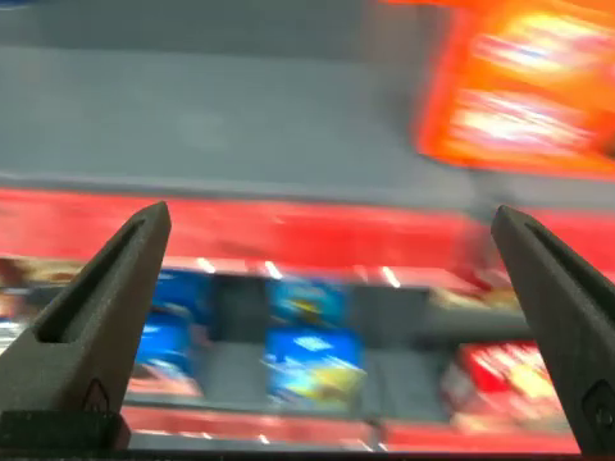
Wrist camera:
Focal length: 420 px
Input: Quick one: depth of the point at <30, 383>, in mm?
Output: The camera is 67 millimeters from the point at <30, 383>.
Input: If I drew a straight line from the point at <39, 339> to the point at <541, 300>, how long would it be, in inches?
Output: ~4.3 inches
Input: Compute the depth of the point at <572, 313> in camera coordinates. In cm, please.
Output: Looks like 8.9 centimeters.
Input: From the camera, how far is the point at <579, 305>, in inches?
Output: 3.4 inches.
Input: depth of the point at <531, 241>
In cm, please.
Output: It's 10.7 centimeters away.
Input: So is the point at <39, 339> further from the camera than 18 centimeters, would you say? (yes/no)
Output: no
